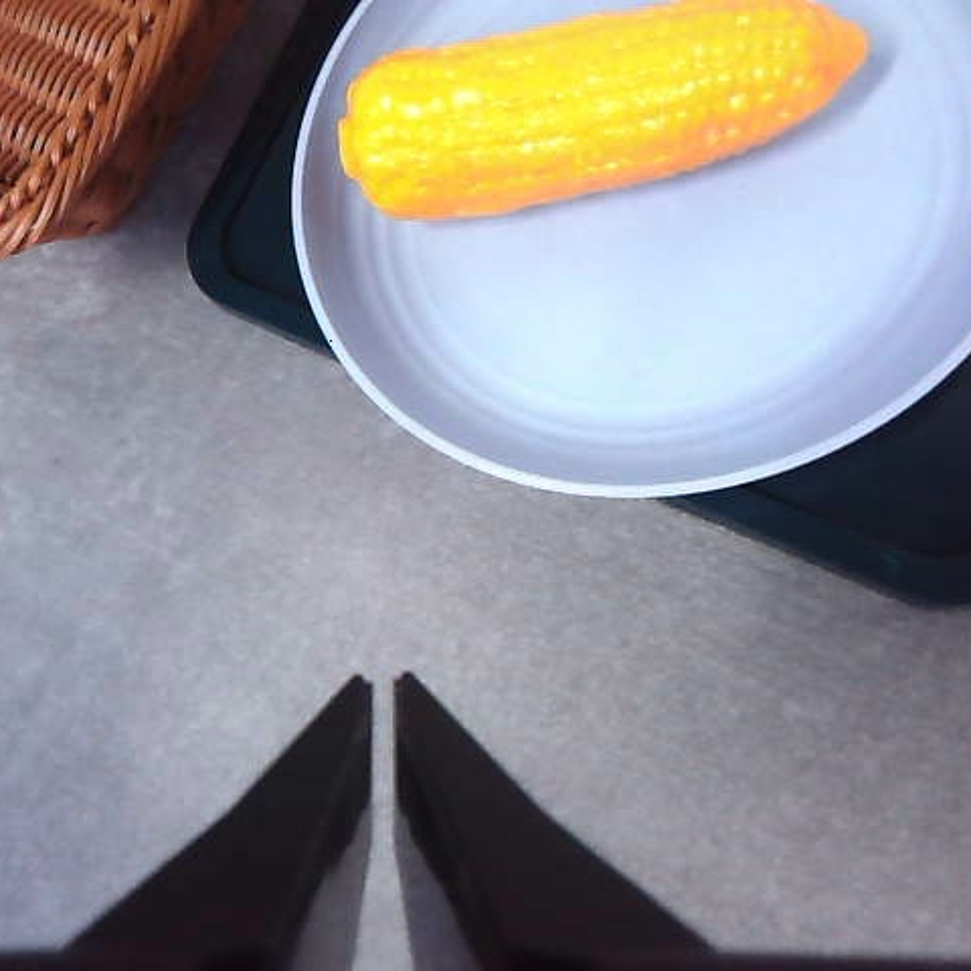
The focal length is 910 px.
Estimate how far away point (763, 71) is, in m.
0.23
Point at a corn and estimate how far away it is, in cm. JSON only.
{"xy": [605, 106], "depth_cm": 23.7}
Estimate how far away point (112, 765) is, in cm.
28.9
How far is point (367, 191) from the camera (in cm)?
26.1
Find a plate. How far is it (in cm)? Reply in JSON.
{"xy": [666, 342], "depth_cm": 25.5}
